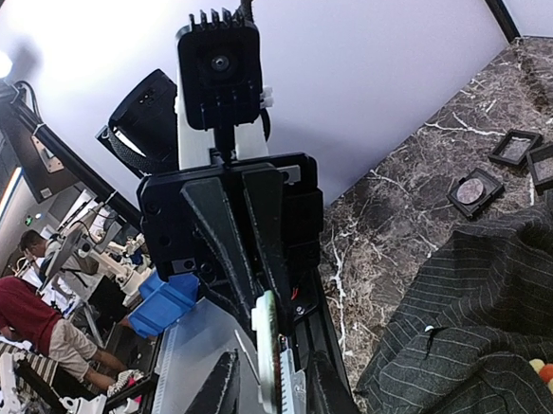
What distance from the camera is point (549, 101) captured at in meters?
0.383

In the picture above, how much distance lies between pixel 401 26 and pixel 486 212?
1.438 ft

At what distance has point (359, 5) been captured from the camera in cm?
55.9

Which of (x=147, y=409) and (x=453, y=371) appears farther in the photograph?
(x=147, y=409)

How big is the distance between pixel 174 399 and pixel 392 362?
22.05 inches

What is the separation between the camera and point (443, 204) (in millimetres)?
455

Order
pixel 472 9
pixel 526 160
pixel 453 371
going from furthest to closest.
pixel 472 9, pixel 526 160, pixel 453 371

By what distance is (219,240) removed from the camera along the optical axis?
12.5 cm

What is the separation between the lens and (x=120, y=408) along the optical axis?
2.302ft

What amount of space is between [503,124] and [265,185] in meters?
0.509

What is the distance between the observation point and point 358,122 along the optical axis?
2.178ft

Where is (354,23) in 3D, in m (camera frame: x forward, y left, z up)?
(0.574, -0.159, 0.372)

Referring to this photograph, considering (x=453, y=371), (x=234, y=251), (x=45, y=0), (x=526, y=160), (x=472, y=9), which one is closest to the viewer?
(x=234, y=251)

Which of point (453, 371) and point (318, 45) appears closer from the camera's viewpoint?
point (453, 371)

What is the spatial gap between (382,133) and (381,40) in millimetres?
203

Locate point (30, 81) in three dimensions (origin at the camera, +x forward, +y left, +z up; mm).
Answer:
(574, 580, 293)

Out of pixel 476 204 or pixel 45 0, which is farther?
pixel 45 0

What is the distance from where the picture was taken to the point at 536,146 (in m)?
0.356

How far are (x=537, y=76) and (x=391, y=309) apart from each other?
19.98 inches

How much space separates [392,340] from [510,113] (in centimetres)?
43.2

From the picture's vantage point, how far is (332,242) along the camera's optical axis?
61.1 cm

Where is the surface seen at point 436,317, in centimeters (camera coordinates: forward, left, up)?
(31.4, -17.6, -12.3)

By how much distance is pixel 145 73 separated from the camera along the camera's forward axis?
601mm
